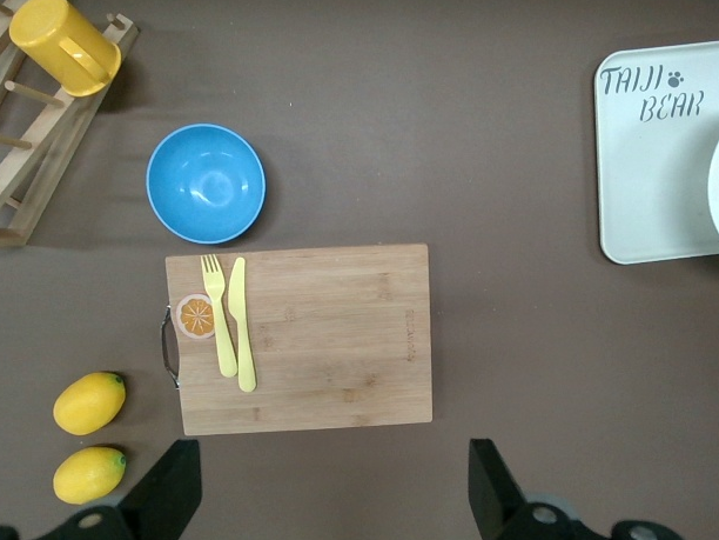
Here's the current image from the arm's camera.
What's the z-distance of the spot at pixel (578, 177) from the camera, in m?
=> 0.583 m.
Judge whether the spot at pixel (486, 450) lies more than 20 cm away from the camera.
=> No.
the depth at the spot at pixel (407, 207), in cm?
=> 58.2 cm.
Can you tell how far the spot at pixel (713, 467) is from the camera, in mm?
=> 630 mm.
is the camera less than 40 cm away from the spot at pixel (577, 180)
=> No.
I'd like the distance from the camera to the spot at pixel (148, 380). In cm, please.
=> 59.8 cm.
